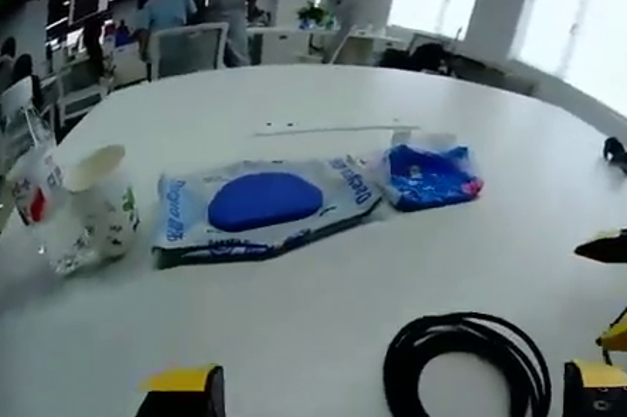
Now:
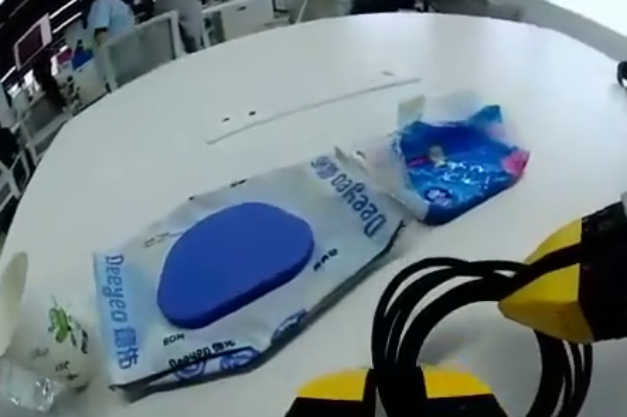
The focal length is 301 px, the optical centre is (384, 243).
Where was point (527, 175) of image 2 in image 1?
[479, 198]
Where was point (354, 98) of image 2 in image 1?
[367, 130]
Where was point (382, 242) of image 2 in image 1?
[366, 207]
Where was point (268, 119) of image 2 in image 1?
[303, 131]
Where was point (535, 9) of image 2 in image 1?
[548, 85]
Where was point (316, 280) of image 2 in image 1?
[319, 220]
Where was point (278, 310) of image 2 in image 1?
[291, 229]
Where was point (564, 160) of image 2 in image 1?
[517, 196]
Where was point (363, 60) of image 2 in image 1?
[380, 105]
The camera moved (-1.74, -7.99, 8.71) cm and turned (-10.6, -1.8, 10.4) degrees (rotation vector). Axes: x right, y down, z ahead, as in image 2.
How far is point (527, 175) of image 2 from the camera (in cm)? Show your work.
Match in image 1: (479, 198)
Lens distortion: too large to triangulate
Depth by eye ~ 25.3 cm
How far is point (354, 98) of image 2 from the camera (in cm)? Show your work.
Match in image 1: (367, 130)
Lens distortion: too large to triangulate
Depth by eye ~ 33.0 cm
